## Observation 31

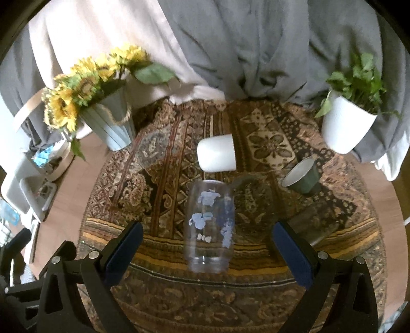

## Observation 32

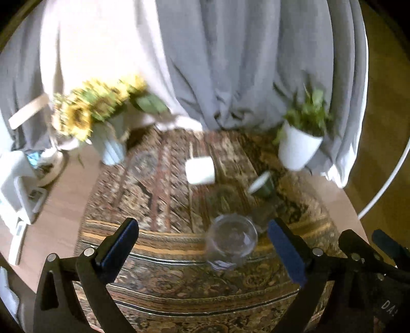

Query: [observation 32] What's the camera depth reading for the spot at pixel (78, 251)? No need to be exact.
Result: 24 cm
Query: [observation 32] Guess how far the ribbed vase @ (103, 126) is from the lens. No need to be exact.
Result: 34 cm
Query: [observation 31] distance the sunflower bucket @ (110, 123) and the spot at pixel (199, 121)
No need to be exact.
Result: 24 cm
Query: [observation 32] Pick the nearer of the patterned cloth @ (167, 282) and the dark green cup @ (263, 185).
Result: The patterned cloth
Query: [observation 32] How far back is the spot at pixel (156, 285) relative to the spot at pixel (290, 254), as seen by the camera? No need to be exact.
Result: 15 cm
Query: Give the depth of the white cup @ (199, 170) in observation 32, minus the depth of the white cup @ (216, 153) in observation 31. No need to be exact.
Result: 11 cm
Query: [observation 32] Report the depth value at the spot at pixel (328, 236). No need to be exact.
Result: 30 cm
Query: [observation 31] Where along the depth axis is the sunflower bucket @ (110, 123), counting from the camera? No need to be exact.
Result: 32 cm
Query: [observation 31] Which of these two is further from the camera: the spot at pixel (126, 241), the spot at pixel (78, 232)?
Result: The spot at pixel (78, 232)
